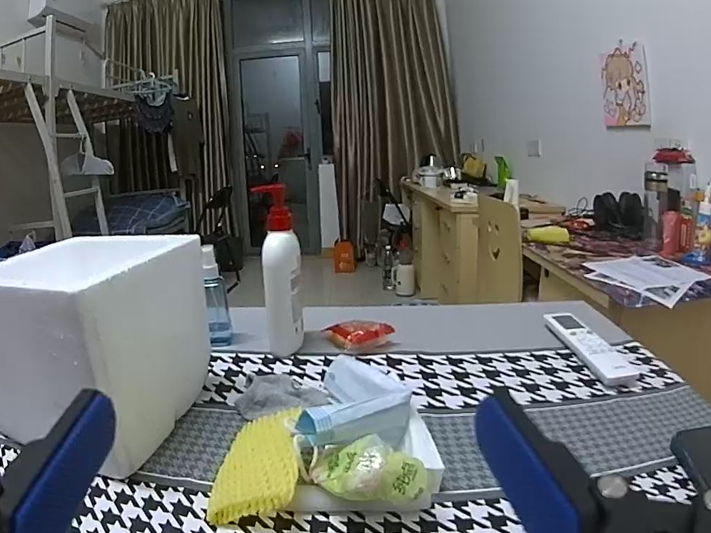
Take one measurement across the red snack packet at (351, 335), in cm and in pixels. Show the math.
Actual size: about 7.7 cm
Opposite edges: (327, 335), (390, 335)
Size in the image = 390 - 327 = 63 px
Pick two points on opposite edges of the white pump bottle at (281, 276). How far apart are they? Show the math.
Actual size: about 17.1 cm
Opposite edges: (278, 205), (286, 356)
Size in the image = sqrt((286 - 278)^2 + (356 - 205)^2) = 151 px
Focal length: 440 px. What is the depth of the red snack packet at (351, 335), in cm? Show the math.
Distance from the camera = focal length * actual size / size in the image = 440 * 7.7 / 63 = 53.8 cm
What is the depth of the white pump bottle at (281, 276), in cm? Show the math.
Distance from the camera = focal length * actual size / size in the image = 440 * 17.1 / 151 = 49.8 cm
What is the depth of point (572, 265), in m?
0.78
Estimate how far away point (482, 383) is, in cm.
40.5
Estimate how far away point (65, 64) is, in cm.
314.7
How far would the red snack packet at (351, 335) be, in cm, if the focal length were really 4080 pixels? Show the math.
Distance from the camera = focal length * actual size / size in the image = 4080 * 7.7 / 63 = 498.7 cm
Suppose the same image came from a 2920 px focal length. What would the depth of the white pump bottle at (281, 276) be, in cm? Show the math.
Distance from the camera = focal length * actual size / size in the image = 2920 * 17.1 / 151 = 330.7 cm
